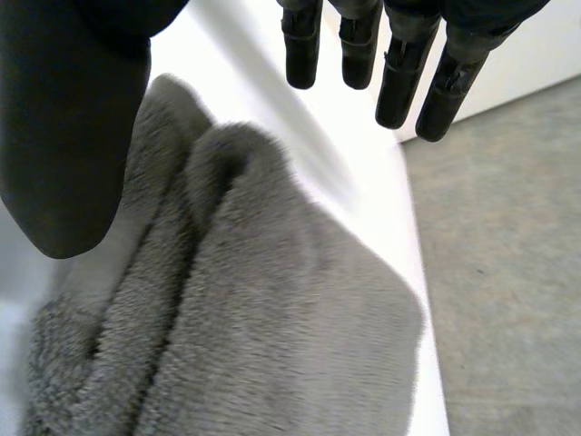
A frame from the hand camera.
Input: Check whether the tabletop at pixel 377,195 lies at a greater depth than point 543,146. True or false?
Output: false
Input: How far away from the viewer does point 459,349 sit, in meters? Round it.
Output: about 0.61 meters
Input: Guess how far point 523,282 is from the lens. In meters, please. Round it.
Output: about 0.60 meters
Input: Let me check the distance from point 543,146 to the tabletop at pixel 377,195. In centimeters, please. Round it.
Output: about 38 centimeters
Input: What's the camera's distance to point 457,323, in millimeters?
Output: about 634 millimeters
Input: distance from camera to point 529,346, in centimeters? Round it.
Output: about 56 centimeters
